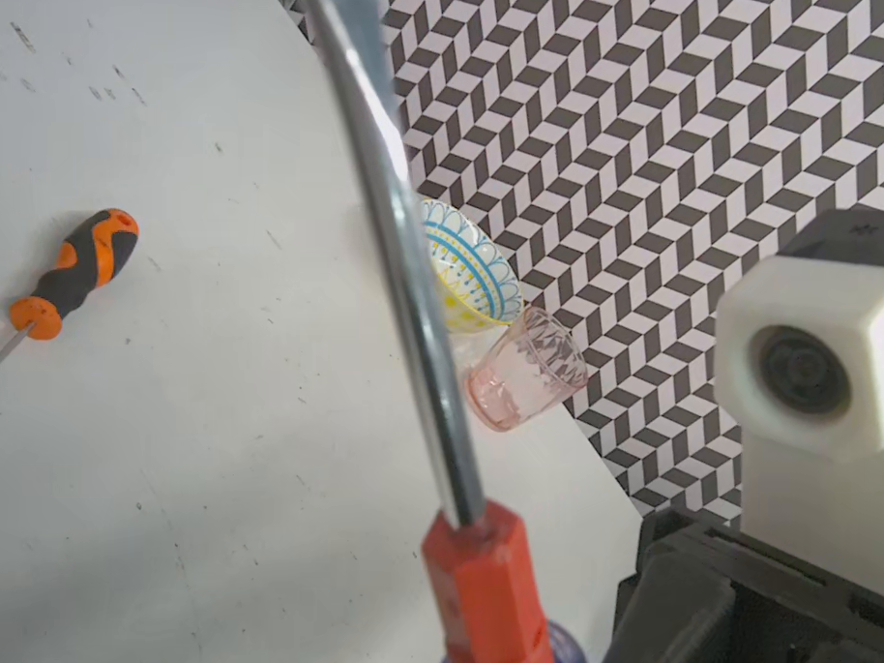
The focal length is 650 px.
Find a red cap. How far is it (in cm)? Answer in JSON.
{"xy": [477, 559], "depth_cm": 7.2}
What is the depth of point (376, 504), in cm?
38.8
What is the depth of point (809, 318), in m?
0.120
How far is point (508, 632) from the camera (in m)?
0.075
